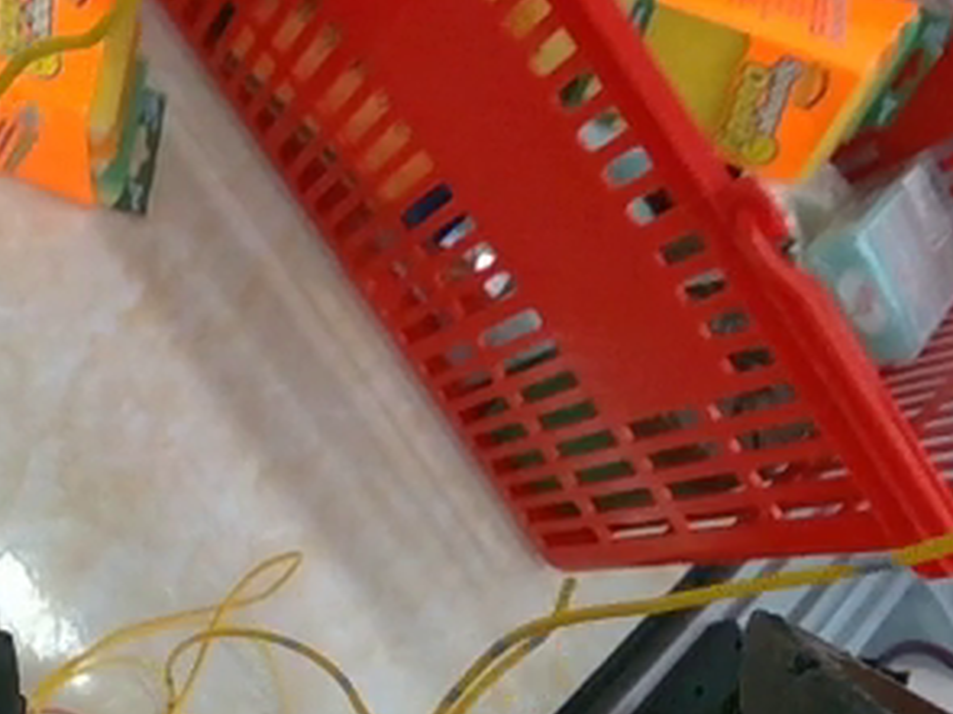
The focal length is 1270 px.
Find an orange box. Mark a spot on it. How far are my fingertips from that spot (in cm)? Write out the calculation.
Where the fingertips would meet: at (373, 653), depth ≈ 14.9 cm
Orange box: at (776, 50), depth ≈ 54.8 cm
Forward = object depth - fingertip depth = 54.8 - 14.9 = 39.9 cm
Right of the fingertips ≈ 17.9 cm
Down from the fingertips ≈ -21.1 cm
Distance = √(forward² + right² + down²) = √(39.9² + 17.9² + (-21.1)²) = 48.6 cm
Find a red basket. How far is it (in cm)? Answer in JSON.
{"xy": [660, 392], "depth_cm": 48.9}
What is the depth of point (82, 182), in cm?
52.6
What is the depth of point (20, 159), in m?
0.515
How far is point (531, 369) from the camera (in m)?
0.542
